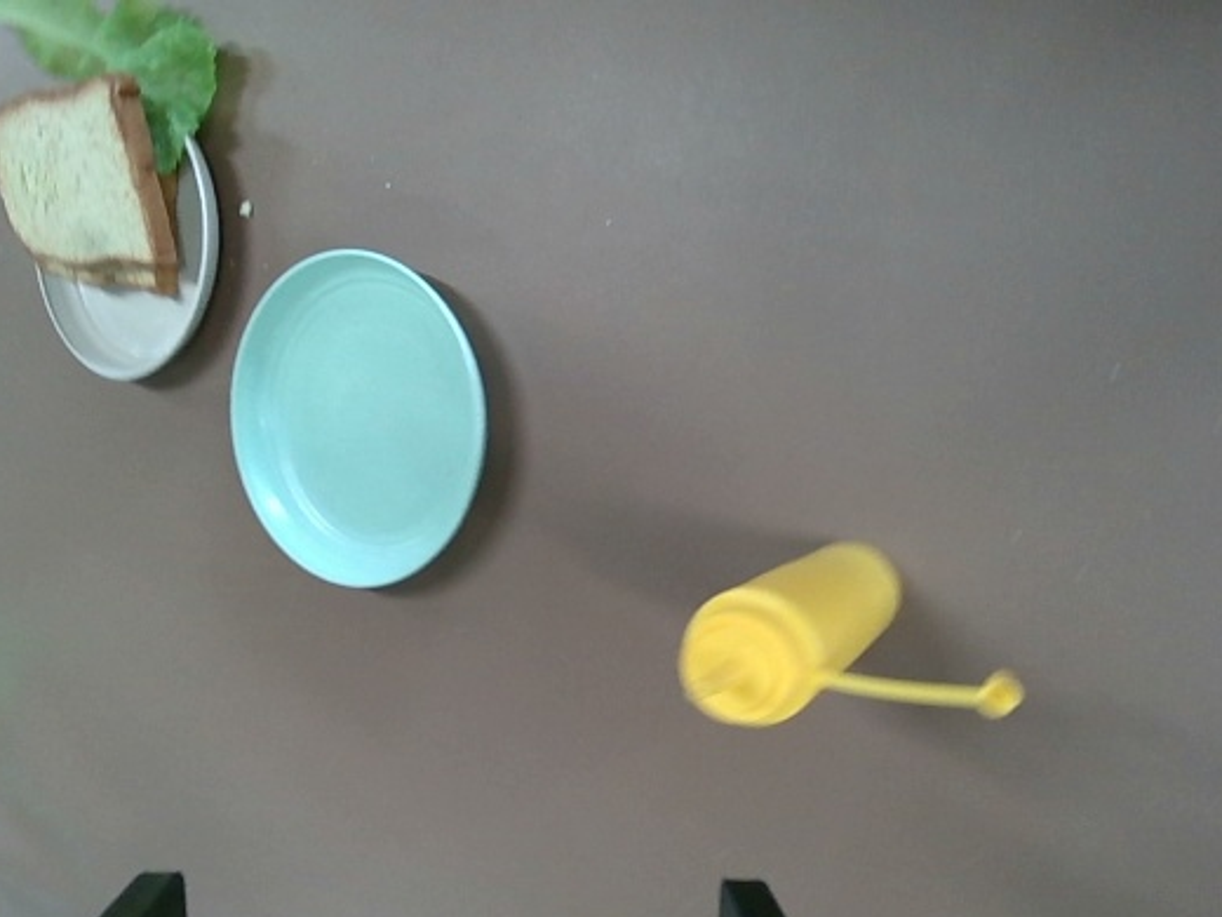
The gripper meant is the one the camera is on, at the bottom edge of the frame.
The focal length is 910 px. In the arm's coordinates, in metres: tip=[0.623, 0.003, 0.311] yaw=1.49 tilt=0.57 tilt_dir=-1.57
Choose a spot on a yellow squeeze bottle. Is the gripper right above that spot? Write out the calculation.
Yellow squeeze bottle: at (774, 640)
Spot straight below the gripper: (748, 680)
Gap right in the image ≈ 0.008 m
Gap up in the image ≈ 0.015 m
Image right, in the arm's axes = (cos(yaw), sin(yaw)) = (cos(1.49), sin(1.49)) = (0.081, 0.997)
Image up, in the arm's axes = (-sin(yaw), cos(yaw)) = (-0.997, 0.081)
Move = gap right · image right + gap up · image up = 0.008 · (0.081, 0.997) + 0.015 · (-0.997, 0.081) = (-0.014, 0.009) m
New position = tip + move = (0.623, 0.003) + (-0.014, 0.009) = (0.609, 0.012) m
Length of the move = √((-0.014)² + 0.009²) = 0.017 m
Lined up (within 0.02 m)? 0.017 < 0.02, so yes
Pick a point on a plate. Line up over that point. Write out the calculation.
Plate: at (360, 417)
Spot straight below the gripper: (748, 680)
Gap right in the image ≈ -0.294 m
Gap up in the image ≈ 0.088 m
Image right, in the arm's axes = (cos(yaw), sin(yaw)) = (cos(1.49), sin(1.49)) = (0.081, 0.997)
Image up, in the arm's axes = (-sin(yaw), cos(yaw)) = (-0.997, 0.081)
Move = gap right · image right + gap up · image up = -0.294 · (0.081, 0.997) + 0.088 · (-0.997, 0.081) = (-0.112, -0.286) m
New position = tip + move = (0.623, 0.003) + (-0.112, -0.286) = (0.511, -0.283) m
Length of the move = √((-0.112)² + (-0.286)²) = 0.307 m
Lined up before moving (within 0.02 m)? 0.307 ≥ 0.02, so no
